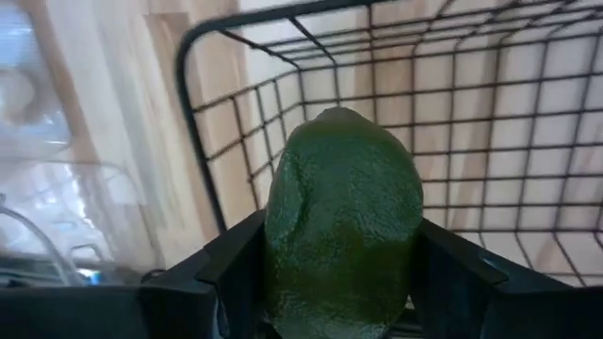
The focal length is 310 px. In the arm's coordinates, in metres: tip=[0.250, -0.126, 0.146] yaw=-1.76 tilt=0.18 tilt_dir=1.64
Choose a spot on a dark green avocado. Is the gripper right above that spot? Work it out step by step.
Dark green avocado: pixel (341, 217)
Where the gripper would land: (332, 225)
Error right in the picture ~ 0.005 m
Error up in the picture ~ 0.018 m
Picture right, in the arm's axes = (cos(yaw), sin(yaw)) = (cos(-1.76), sin(-1.76)) = (-0.188, -0.982)
Picture up, in the arm's axes = (-sin(yaw), cos(yaw)) = (0.982, -0.188)
Move = error right * picture right + error up * picture up = 0.005 * (-0.188, -0.982) + 0.018 * (0.982, -0.188) = (0.017, -0.008) m
New position = tip + move = (0.250, -0.126) + (0.017, -0.008) = (0.267, -0.134) m
Length of the move = sqrt(0.017**2 + (-0.008)**2) = 0.019 m
Lined up (within 0.02 m)? 0.019 < 0.02, so yes
